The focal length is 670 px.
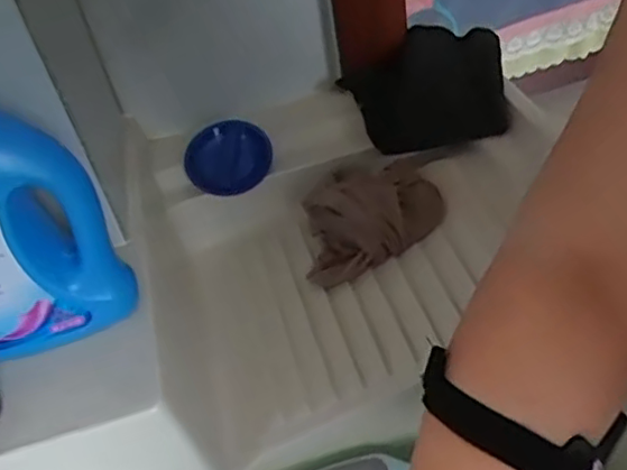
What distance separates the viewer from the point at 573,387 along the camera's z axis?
323 millimetres

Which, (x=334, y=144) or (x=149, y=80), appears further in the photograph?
(x=149, y=80)

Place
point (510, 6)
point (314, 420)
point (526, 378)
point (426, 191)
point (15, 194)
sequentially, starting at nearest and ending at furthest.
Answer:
point (526, 378), point (15, 194), point (314, 420), point (426, 191), point (510, 6)

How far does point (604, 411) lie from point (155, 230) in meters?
0.426

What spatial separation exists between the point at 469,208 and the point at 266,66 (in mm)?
451

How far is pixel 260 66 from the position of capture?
987 millimetres

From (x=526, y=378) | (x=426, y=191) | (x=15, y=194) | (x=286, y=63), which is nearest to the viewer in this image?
(x=526, y=378)

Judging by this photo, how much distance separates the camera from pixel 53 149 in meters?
0.386

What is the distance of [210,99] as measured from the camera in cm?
97.8

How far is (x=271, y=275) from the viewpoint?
0.682 m

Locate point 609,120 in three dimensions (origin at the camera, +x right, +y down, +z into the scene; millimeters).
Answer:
(127, -49, 295)

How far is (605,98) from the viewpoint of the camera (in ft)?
0.982

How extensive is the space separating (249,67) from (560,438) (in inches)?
29.50

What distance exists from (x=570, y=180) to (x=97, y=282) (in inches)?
11.45

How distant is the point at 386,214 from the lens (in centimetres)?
57.4

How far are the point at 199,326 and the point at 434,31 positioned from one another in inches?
15.15

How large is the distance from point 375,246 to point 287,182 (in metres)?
0.128

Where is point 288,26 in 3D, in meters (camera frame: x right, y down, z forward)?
(-0.038, -0.317, 1.013)

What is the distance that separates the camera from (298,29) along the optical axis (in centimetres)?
104.8

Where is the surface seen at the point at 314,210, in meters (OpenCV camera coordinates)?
(0.001, -0.022, 0.596)

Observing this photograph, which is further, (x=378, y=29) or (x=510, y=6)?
(x=510, y=6)

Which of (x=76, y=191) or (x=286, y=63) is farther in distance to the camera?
(x=286, y=63)

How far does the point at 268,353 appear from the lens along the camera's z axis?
68.9 centimetres
